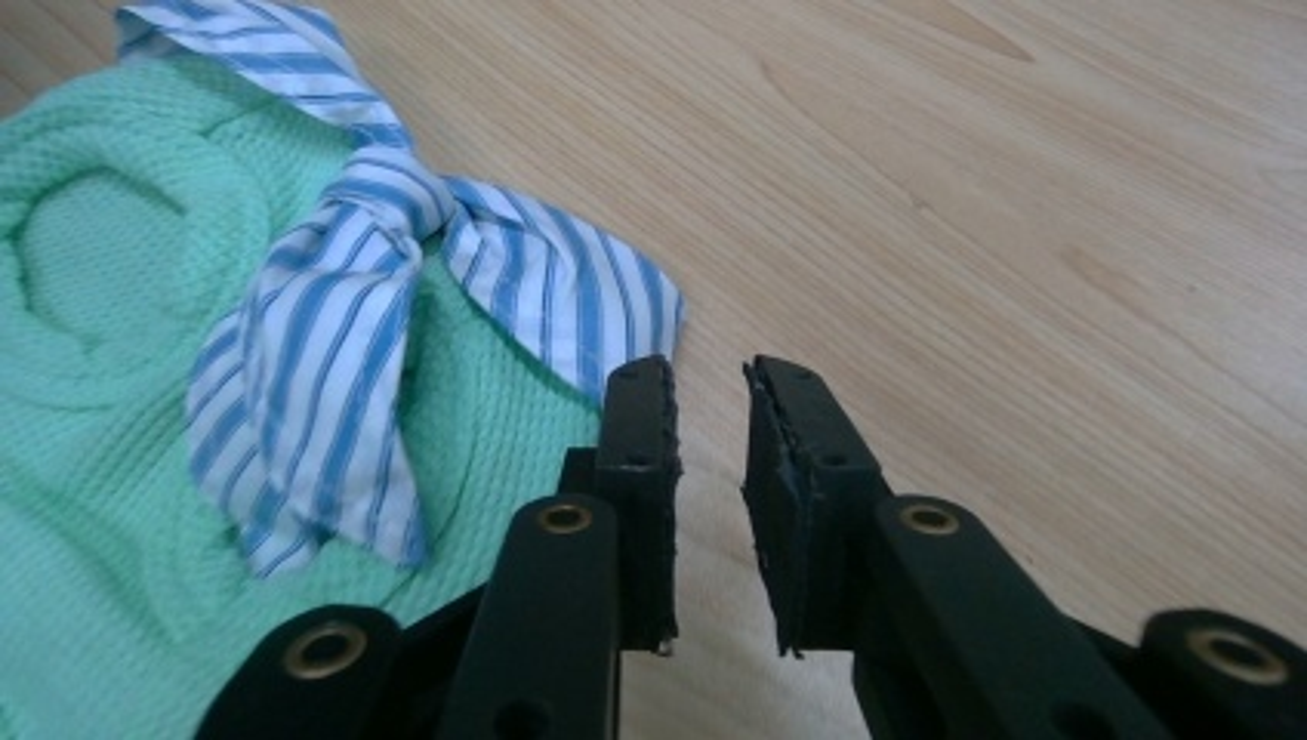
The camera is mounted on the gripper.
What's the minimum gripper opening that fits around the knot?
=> 2.0 centimetres.
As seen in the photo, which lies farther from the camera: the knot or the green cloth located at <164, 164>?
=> The green cloth.
